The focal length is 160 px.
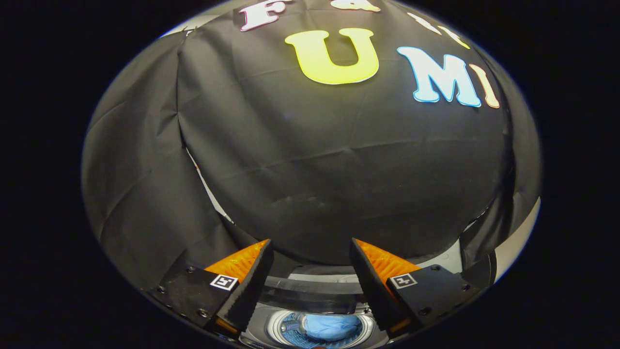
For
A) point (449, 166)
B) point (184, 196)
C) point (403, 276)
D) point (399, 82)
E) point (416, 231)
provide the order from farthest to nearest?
point (416, 231) > point (449, 166) > point (184, 196) > point (399, 82) > point (403, 276)

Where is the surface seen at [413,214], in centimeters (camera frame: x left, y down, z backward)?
(-50.1, 19.3, -67.1)

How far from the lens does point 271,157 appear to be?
55.8cm

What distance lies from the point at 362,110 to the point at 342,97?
0.279ft

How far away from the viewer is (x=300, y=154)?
1.841 feet

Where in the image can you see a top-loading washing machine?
[319, 334]

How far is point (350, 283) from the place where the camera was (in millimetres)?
288

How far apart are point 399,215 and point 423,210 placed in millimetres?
138

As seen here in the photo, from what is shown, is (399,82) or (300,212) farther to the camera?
(300,212)

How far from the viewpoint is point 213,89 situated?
14.96 inches

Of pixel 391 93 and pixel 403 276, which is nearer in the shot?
pixel 403 276

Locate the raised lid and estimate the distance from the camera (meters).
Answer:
(310, 290), 0.280 meters

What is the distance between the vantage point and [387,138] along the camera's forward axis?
20.23 inches

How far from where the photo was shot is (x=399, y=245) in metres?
0.811

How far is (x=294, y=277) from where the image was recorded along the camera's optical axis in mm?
916

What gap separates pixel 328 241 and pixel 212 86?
3.173 ft

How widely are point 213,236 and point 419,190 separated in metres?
0.933

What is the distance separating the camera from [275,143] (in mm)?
536

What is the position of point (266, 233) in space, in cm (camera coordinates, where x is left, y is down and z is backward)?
(24.4, 30.6, -74.3)
